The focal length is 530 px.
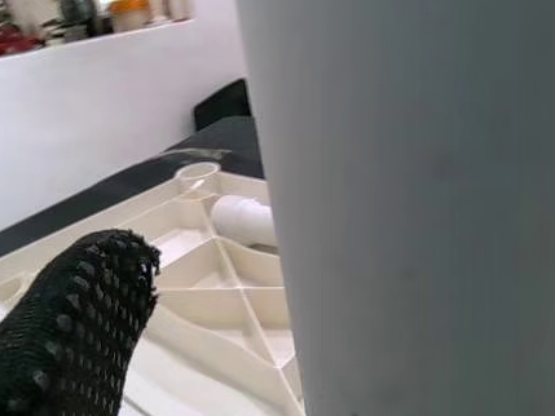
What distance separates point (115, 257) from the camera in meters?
0.085

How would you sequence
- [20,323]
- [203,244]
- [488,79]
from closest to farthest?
[488,79] < [20,323] < [203,244]

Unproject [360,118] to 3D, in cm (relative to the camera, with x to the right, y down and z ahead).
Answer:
(0.9, -0.9, 5.4)

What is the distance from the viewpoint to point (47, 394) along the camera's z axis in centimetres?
5.9

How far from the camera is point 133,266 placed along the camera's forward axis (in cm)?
8.8

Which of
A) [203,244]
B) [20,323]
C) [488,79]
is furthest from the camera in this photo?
[203,244]

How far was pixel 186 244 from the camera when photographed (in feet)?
1.464

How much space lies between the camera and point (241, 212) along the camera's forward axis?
0.442 meters

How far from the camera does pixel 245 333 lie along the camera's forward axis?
30.4 centimetres

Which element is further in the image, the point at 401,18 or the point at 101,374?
the point at 101,374

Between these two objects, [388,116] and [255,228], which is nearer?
[388,116]

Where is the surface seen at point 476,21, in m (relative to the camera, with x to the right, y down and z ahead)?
(0.018, -0.017, 0.048)

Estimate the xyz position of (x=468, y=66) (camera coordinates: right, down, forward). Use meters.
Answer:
(0.018, -0.013, 0.048)

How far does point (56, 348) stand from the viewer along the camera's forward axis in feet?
0.207

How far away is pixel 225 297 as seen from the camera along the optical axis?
332mm

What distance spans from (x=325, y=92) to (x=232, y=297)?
287 millimetres

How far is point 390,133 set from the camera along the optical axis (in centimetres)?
5.3

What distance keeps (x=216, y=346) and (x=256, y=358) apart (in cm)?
2.4

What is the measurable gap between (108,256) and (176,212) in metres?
0.405

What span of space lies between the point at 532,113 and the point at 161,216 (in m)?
0.450

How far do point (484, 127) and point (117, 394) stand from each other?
0.207 feet

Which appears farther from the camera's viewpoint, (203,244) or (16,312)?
(203,244)
